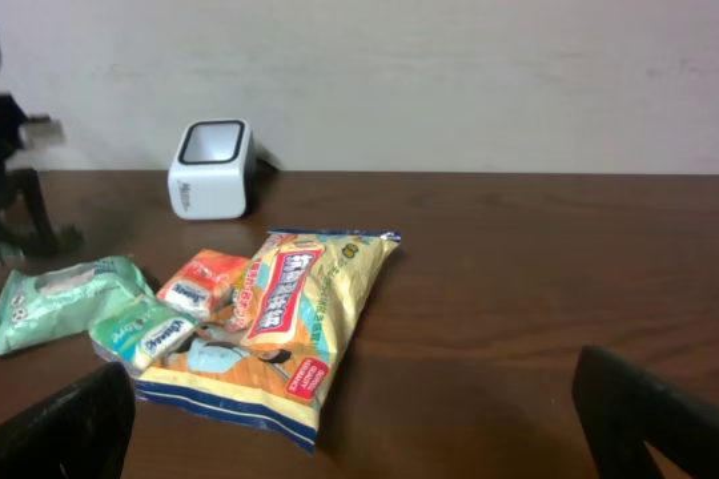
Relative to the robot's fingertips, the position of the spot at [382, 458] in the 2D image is lower.
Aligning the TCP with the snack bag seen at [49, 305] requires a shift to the left.
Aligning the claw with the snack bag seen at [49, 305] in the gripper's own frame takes 23.1 centimeters left and 11.6 centimeters down.
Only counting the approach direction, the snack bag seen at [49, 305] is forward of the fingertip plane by 20.9 centimeters.
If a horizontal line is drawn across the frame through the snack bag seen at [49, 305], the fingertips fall below it.
